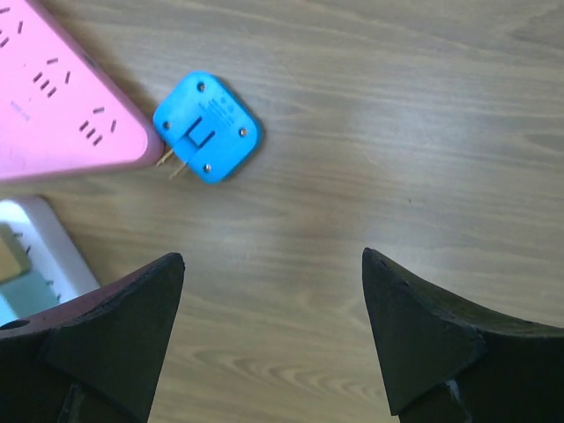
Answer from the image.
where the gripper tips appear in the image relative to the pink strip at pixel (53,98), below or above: below
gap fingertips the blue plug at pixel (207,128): 12.1 cm
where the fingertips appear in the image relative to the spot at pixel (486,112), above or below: below
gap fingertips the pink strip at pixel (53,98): 18.6 cm
